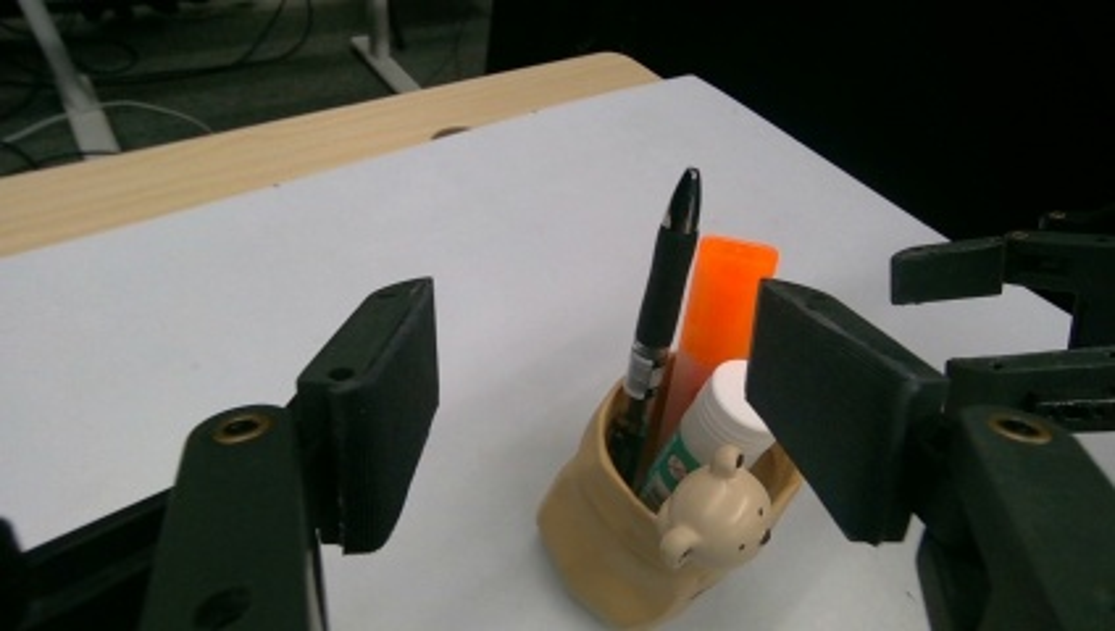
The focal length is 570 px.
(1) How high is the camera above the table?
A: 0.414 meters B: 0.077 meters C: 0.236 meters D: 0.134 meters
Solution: C
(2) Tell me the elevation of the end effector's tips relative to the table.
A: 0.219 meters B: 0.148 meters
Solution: B
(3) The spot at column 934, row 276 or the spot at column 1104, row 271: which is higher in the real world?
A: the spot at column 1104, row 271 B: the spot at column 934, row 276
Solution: A
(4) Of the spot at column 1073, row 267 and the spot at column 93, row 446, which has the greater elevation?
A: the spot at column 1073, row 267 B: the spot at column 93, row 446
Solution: A
